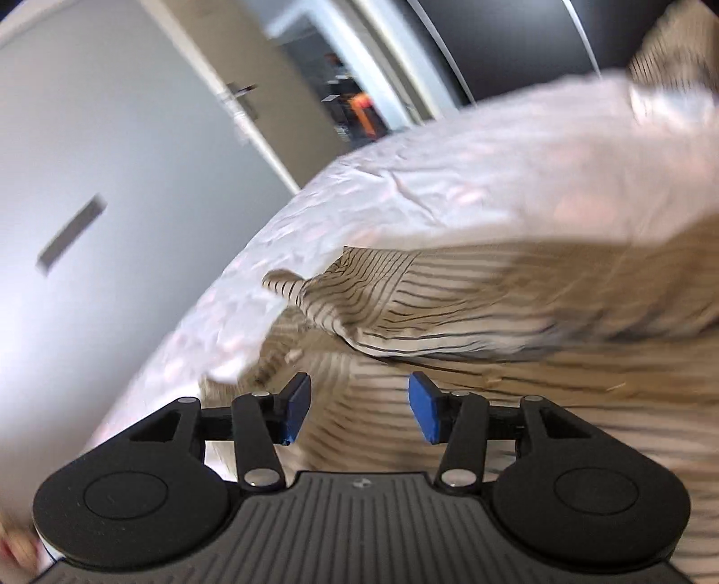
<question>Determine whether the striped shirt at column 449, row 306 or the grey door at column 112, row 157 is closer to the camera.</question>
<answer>The striped shirt.</answer>
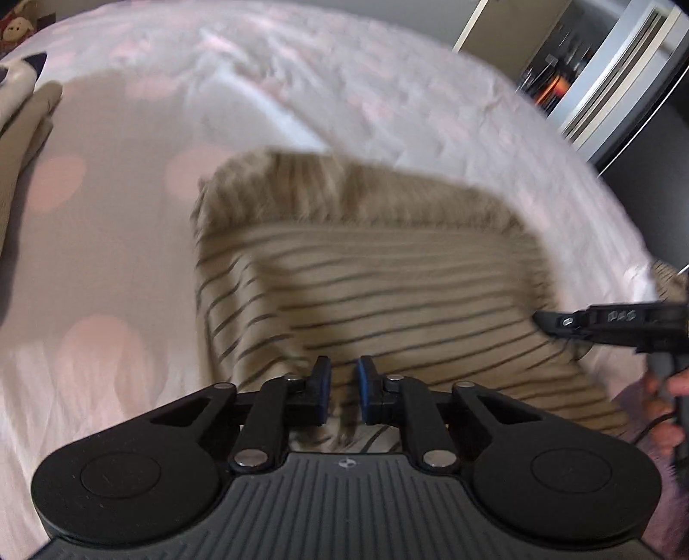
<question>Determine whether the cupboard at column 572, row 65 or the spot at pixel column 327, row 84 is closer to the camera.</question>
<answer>The spot at pixel column 327, row 84.</answer>
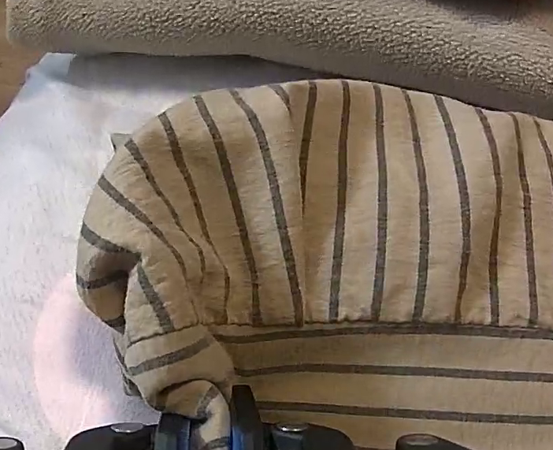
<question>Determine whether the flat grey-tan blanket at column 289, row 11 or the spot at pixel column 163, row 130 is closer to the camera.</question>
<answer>The spot at pixel column 163, row 130.</answer>
